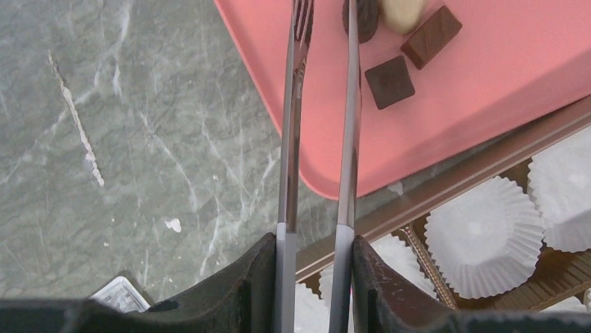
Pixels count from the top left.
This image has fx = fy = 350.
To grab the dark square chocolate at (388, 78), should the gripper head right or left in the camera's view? Right.
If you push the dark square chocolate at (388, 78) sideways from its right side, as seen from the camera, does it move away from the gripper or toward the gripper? Toward the gripper.
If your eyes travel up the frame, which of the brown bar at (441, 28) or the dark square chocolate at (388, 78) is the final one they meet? The brown bar.
